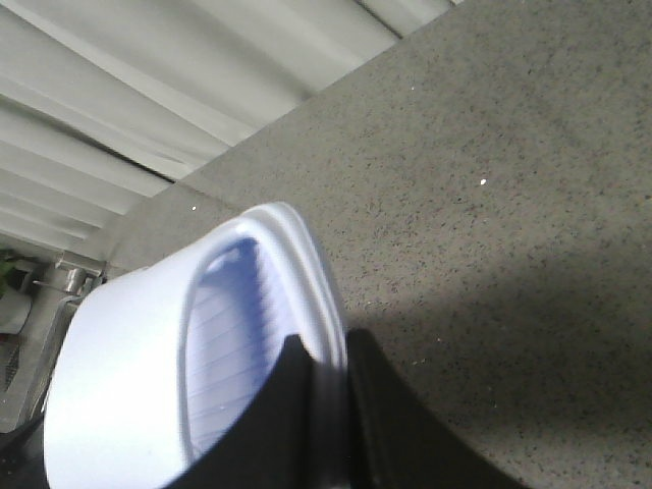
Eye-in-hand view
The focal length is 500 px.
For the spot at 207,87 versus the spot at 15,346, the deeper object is the spot at 15,346.
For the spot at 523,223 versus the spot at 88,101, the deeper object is the spot at 88,101.
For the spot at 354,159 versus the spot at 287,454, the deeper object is the spot at 354,159.
